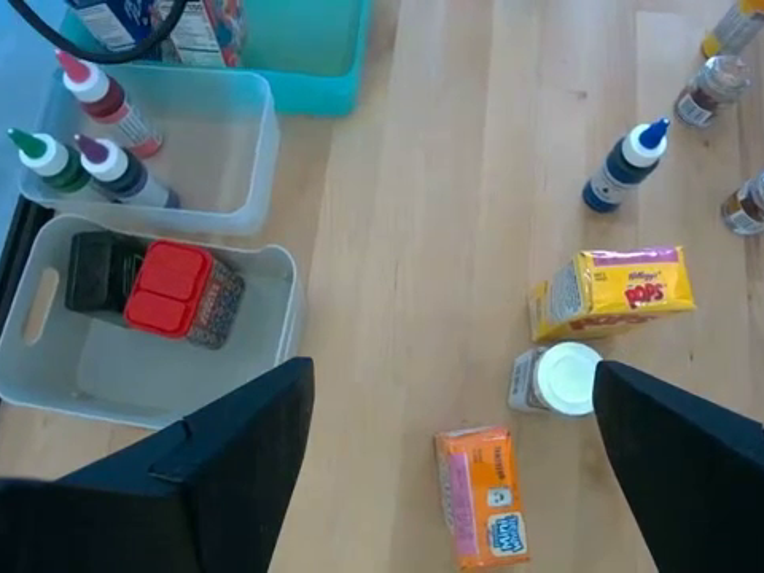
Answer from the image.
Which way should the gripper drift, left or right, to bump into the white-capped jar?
Right
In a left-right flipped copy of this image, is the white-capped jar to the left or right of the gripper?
Left
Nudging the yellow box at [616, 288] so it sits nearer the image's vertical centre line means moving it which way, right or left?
Left
